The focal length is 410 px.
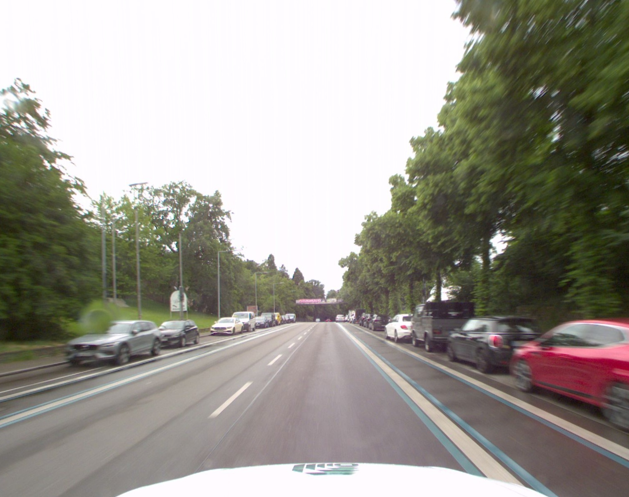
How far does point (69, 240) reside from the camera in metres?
19.1

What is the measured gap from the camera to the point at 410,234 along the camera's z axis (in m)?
26.0

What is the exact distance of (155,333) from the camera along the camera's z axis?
16647 mm

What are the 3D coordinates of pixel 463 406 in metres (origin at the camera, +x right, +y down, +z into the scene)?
(2.38, 2.47, 6.11)

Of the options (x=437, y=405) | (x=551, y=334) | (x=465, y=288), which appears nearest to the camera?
(x=437, y=405)

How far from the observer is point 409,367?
10.5m

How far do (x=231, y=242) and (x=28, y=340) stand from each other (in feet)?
141

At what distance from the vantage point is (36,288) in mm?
16455

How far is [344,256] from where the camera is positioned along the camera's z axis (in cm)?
5883

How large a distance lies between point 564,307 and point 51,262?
24826mm

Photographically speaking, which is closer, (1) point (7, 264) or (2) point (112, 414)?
(2) point (112, 414)

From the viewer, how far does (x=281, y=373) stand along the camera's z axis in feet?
31.8

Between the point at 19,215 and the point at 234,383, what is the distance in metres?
13.5

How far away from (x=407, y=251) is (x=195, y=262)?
33095 mm

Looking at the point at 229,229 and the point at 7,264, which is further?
the point at 229,229

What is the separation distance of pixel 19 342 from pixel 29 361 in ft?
11.2

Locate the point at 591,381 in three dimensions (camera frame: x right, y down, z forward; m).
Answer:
(3.96, 1.87, 5.50)

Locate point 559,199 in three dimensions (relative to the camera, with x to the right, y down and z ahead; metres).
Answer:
(6.52, -1.24, 11.00)

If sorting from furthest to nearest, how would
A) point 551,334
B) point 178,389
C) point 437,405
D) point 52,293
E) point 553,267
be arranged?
point 553,267 → point 52,293 → point 178,389 → point 551,334 → point 437,405

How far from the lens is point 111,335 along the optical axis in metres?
13.6

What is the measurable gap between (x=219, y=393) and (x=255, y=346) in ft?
36.8

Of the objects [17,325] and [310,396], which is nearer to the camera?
[310,396]

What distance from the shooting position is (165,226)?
189 feet
